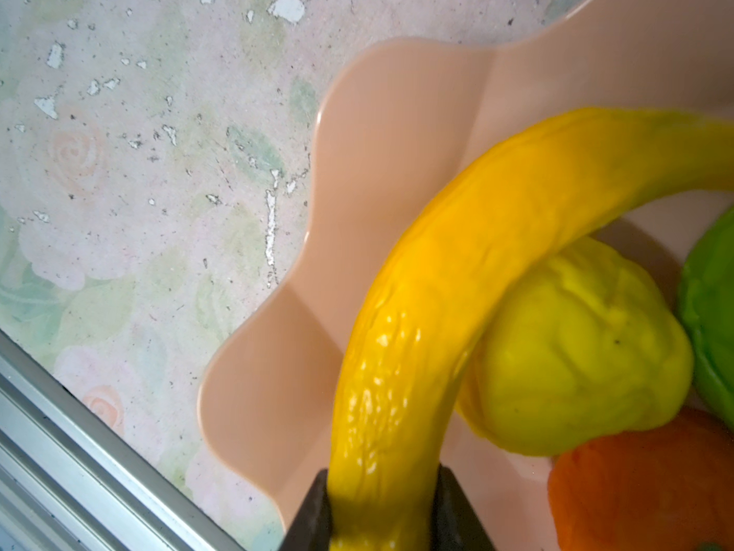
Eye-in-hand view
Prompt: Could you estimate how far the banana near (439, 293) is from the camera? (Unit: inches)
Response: 2.7 in

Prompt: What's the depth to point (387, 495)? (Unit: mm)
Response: 71 mm

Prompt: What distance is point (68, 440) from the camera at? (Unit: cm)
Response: 21.2 cm

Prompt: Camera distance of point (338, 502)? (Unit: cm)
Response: 7.5 cm

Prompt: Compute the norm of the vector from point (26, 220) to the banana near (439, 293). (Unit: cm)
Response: 24.7 cm

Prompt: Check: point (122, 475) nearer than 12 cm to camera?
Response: No

